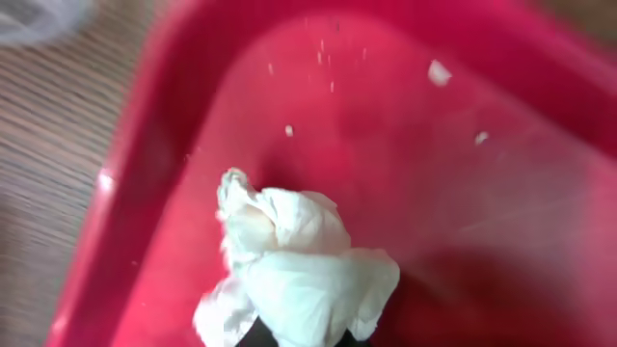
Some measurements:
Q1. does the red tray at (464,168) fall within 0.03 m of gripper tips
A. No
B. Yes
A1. A

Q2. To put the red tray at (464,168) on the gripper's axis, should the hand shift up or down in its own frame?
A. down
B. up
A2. B

